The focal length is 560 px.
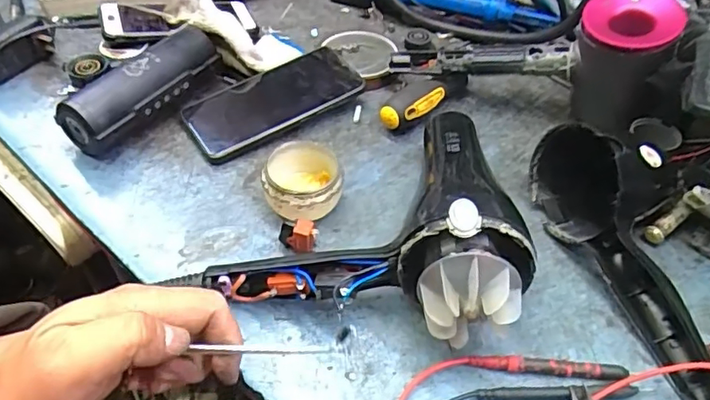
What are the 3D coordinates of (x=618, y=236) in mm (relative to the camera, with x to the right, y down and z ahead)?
(181, 25, 380)

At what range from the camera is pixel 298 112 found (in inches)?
20.08

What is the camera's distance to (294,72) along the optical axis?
542 mm

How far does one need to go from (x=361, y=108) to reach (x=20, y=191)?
0.324 meters

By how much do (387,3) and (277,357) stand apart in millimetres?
442

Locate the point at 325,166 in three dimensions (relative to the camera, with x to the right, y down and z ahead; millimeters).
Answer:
(-24, -27, 458)

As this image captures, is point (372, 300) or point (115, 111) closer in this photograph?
point (372, 300)

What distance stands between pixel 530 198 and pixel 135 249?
315mm

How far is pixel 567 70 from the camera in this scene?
0.497 m

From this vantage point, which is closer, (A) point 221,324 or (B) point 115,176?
(A) point 221,324

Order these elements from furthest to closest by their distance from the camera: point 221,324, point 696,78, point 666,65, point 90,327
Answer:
1. point 666,65
2. point 696,78
3. point 221,324
4. point 90,327

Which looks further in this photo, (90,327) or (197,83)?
(197,83)

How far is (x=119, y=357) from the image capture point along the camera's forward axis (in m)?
0.267

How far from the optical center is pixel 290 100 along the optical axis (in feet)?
1.712

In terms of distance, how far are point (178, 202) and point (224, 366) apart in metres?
0.183

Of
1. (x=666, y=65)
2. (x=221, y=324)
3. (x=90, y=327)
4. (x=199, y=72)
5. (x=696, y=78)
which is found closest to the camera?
(x=90, y=327)

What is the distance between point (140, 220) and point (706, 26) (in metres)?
0.489

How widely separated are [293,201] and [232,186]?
0.257ft

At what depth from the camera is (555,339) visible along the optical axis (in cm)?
38.0

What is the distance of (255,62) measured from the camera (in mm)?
541

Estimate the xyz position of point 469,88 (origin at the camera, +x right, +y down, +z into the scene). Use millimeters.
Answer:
(117, -114, 567)

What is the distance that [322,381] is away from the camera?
35.4cm

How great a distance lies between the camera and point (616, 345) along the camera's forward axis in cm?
37.8
